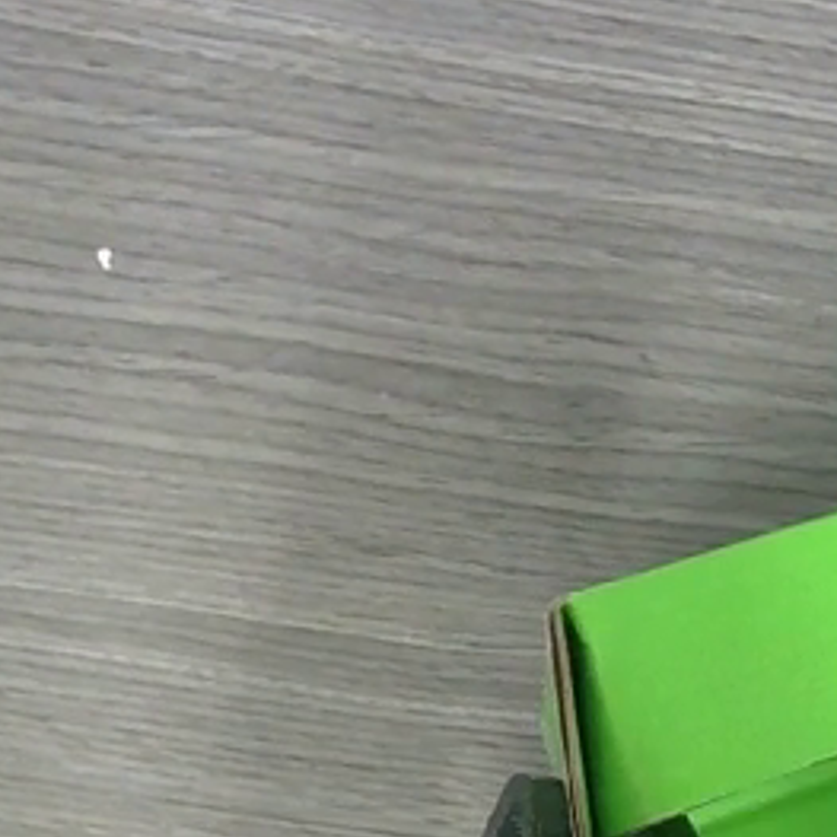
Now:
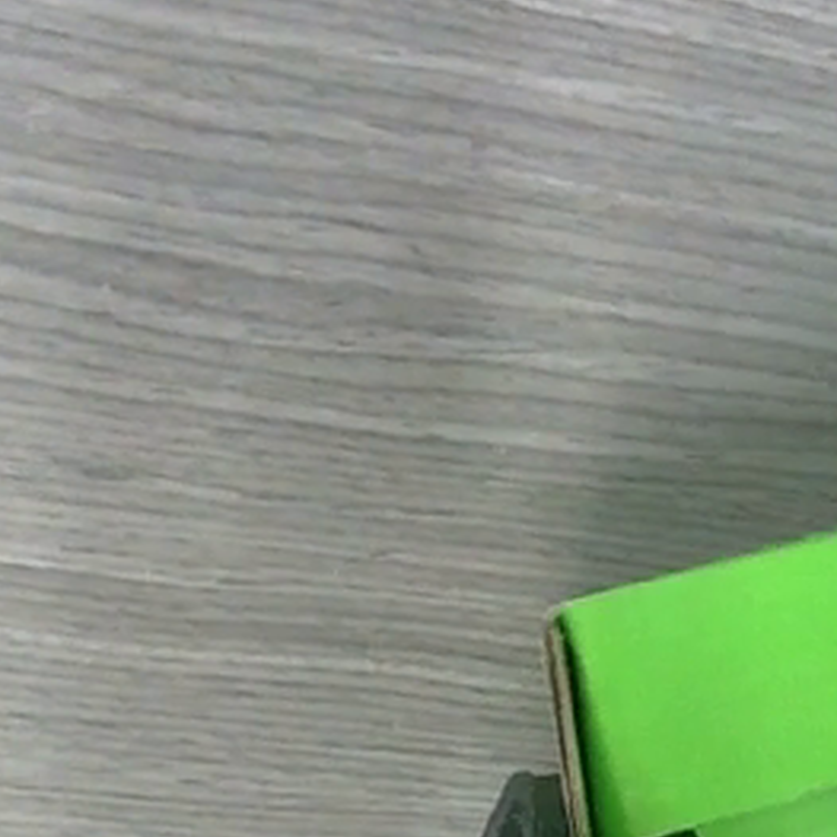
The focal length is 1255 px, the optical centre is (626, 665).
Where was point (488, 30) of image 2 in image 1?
[710, 170]
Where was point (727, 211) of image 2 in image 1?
out of view
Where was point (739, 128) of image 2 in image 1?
out of view
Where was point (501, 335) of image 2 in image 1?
[717, 431]
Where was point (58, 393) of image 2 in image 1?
[342, 482]
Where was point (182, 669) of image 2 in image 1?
[434, 722]
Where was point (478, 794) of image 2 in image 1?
out of view
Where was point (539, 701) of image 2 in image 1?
hidden
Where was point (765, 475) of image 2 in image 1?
out of view
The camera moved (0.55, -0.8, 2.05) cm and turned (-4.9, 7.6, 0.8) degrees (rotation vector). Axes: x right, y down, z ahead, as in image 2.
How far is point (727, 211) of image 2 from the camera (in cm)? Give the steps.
In image 1: out of view, so can't triangulate
Depth: about 18.6 cm
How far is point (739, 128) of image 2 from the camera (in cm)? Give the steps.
In image 1: out of view, so can't triangulate
Depth: about 18.4 cm
